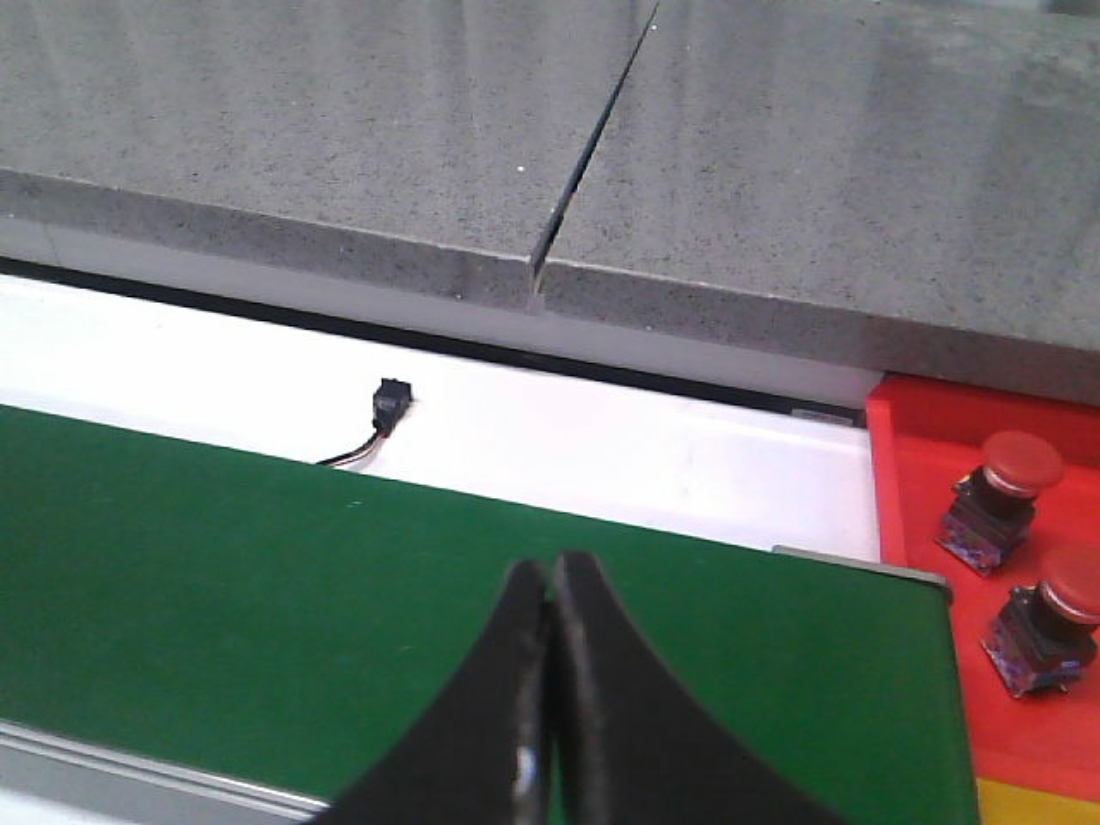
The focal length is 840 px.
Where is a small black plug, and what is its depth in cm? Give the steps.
Position in the image: (396, 394)
Endpoints: (375, 429), (402, 381)
Apparent size = sqrt((402 - 375)^2 + (429 - 381)^2) = 55 px
True size ≈ 3.6 cm
Distance = focal length * true size / apparent size = 840 * 3.6 / 55 = 55.0 cm
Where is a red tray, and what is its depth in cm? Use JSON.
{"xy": [930, 425], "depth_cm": 52.9}
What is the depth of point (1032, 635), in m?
0.392
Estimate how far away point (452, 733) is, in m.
0.073
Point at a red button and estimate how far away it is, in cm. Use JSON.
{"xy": [1025, 463], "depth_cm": 42.1}
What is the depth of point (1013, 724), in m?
0.398
